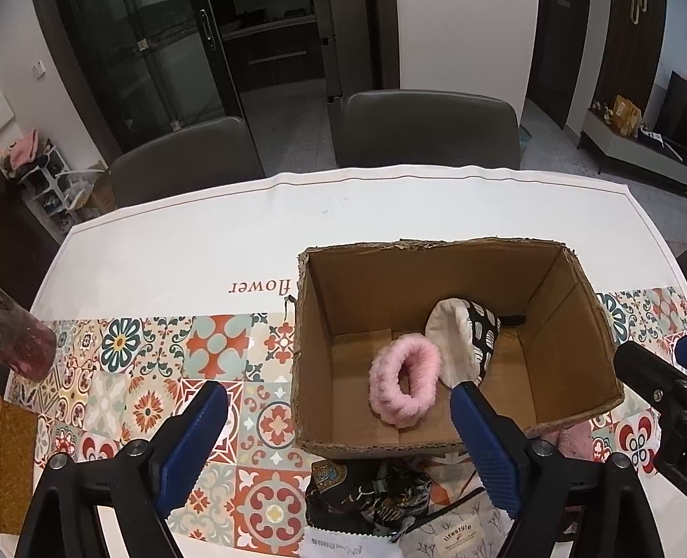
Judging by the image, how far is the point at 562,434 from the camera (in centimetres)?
24.0

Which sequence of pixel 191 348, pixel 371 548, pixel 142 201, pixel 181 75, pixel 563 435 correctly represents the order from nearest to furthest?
pixel 371 548 < pixel 563 435 < pixel 191 348 < pixel 142 201 < pixel 181 75

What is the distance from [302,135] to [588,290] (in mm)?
2200

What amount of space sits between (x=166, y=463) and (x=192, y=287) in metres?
0.41

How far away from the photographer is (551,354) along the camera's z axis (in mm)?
254

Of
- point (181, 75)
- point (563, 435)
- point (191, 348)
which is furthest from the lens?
point (181, 75)

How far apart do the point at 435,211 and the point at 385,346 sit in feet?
0.82

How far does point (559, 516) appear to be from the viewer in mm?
40

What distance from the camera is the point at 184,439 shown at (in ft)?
0.24

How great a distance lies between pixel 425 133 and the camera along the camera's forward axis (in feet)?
1.82

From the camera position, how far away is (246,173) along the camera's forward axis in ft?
1.93

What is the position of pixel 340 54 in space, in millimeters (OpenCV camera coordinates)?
(-9, -1061, 1186)

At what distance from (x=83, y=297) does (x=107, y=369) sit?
207 millimetres

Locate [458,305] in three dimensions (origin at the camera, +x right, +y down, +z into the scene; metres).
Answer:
(0.104, 0.023, 0.269)

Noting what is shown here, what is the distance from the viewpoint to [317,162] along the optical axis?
1829 mm

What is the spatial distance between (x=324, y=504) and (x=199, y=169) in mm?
628

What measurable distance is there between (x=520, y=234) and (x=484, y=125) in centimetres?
25.9

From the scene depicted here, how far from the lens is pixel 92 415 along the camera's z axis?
0.32 metres

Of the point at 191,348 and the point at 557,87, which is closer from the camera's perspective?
the point at 191,348

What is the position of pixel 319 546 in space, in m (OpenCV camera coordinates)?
(-0.022, 0.247, 0.209)

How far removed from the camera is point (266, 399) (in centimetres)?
32.5

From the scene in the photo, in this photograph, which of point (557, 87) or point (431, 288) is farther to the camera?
point (557, 87)

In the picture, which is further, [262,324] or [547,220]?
[547,220]
